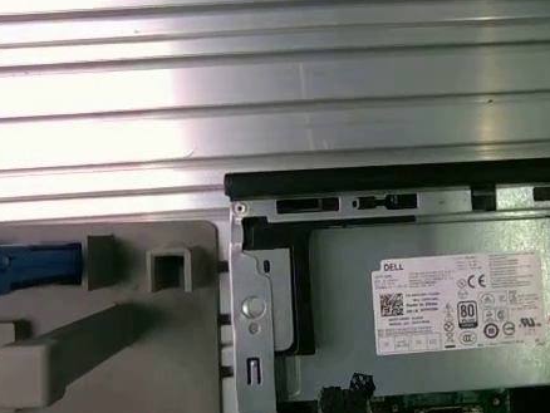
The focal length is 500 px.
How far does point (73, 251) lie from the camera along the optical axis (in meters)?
0.34

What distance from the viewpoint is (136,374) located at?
0.38 meters

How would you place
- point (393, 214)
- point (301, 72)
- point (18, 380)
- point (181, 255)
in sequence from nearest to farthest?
point (393, 214), point (18, 380), point (181, 255), point (301, 72)

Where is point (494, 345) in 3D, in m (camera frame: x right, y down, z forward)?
(0.098, 0.063, 0.214)

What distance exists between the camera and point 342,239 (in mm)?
219

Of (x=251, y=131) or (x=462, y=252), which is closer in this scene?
(x=462, y=252)

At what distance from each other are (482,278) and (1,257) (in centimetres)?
23.3

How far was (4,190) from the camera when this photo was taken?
39.4 cm

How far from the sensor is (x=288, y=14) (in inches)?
15.22

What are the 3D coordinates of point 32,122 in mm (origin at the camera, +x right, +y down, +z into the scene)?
(-186, -64, 395)

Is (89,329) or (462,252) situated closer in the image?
(462,252)

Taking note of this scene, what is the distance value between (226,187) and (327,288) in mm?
62

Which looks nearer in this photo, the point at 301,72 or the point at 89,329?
the point at 89,329

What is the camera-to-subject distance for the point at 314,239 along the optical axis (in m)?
0.22

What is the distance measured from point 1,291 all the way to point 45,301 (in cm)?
12.7

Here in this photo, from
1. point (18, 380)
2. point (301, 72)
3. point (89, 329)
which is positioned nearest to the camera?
point (18, 380)

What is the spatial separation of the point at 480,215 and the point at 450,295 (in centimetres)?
3.9

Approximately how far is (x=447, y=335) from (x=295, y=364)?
2.71 inches

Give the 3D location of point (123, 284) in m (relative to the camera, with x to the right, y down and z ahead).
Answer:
(-0.112, 0.058, 0.379)

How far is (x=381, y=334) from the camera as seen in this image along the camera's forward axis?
0.711 feet

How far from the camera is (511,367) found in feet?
0.70

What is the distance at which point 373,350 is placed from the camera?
21.7cm

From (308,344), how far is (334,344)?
0.01 m
